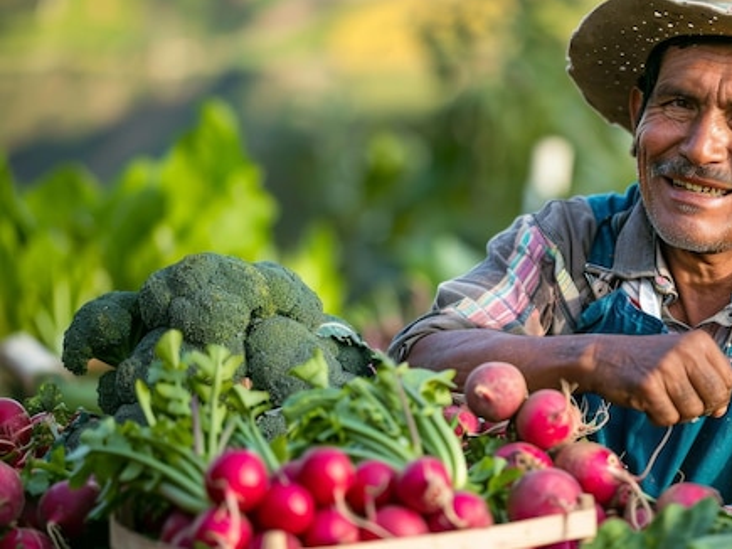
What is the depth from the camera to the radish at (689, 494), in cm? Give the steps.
Edges: (655, 502), (721, 496)
Physical span across the view: about 11.0 cm
Apparent span = sqrt((721 - 655)^2 + (502 - 496)^2) = 66 px
Focal length: about 1360 px
Depth = focal length * physical span / apparent span = 1360 * 11.0 / 66 = 226.7 cm
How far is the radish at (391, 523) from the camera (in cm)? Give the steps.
Edges: (361, 531), (428, 527)
Physical span across the view: about 9.6 cm
Apparent span = sqrt((428 - 361)^2 + (531 - 527)^2) = 67 px
Depth = focal length * physical span / apparent span = 1360 * 9.6 / 67 = 194.9 cm
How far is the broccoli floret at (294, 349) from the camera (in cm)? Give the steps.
Edges: (246, 374), (329, 346)
Physical span across the view: about 16.5 cm
Apparent span = sqrt((329 - 246)^2 + (374 - 346)^2) = 88 px
Depth = focal length * physical span / apparent span = 1360 * 16.5 / 88 = 255.0 cm
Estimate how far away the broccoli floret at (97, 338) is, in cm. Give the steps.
Edges: (113, 291), (113, 367)
Physical span across the view: about 14.8 cm
Apparent span = 367 - 291 = 76 px
Depth = focal length * physical span / apparent span = 1360 * 14.8 / 76 = 264.8 cm
